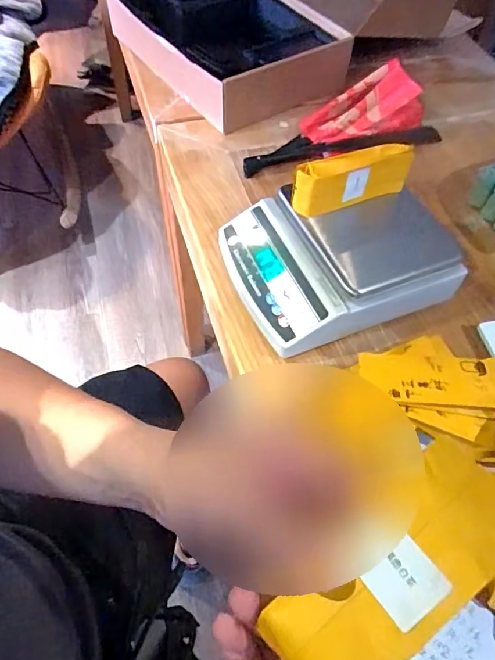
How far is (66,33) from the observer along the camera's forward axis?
6.677 feet

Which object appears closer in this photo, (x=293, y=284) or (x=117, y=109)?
(x=293, y=284)

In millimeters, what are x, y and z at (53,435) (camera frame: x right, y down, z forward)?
(-126, 68, 306)

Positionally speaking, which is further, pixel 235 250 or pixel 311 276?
pixel 235 250

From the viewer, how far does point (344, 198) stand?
1.730 ft

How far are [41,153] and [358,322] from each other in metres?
1.49

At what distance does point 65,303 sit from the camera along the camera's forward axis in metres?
1.41

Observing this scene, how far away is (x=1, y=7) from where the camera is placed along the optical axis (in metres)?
1.46

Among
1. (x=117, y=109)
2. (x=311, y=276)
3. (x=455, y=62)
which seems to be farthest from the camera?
(x=117, y=109)

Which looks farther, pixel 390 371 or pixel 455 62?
pixel 455 62

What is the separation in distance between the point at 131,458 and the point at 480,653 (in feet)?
1.08

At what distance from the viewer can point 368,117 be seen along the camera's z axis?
2.314 ft

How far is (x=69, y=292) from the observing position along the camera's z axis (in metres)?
1.43

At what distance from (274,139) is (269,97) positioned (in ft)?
0.25

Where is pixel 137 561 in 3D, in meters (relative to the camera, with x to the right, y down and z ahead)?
(-0.106, 0.225, 0.458)

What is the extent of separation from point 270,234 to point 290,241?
3.3cm

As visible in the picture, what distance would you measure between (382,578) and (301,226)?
394 mm

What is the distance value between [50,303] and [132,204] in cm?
46.7

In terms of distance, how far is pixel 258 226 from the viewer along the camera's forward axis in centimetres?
57.1

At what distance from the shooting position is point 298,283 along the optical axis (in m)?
0.51

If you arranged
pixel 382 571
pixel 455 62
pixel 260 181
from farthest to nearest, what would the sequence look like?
pixel 455 62 > pixel 260 181 > pixel 382 571

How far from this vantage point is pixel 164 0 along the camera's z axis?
0.85m

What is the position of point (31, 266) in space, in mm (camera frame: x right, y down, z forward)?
(-661, -196, 1450)
